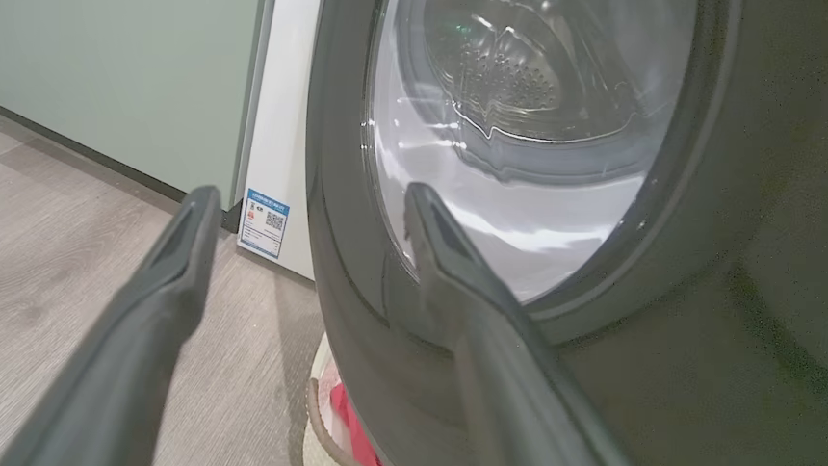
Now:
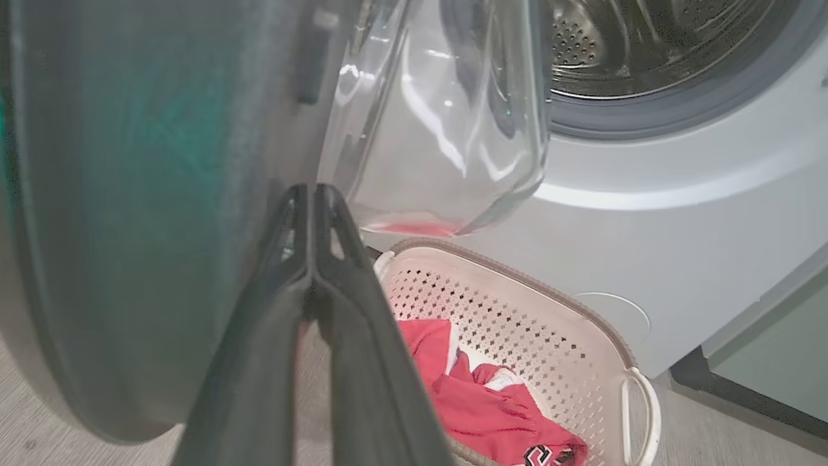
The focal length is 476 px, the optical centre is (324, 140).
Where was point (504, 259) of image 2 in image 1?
hidden
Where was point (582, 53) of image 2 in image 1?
[542, 96]
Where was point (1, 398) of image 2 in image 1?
out of view
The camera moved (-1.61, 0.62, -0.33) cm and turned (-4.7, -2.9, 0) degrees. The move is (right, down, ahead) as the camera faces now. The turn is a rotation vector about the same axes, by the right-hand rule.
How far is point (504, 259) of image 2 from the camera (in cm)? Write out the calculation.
In image 1: hidden, so can't triangulate
Depth by eye ≈ 62.8 cm
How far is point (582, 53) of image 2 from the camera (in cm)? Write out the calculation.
In image 1: (542, 96)
Lens distortion: small
With the camera's turn undone = (542, 96) rotated by (4.7, 2.9, 0) degrees = (575, 55)
Parallax in x = 575 − 582 = -7 px, too small to triangulate
Depth by eye ≈ 81.7 cm
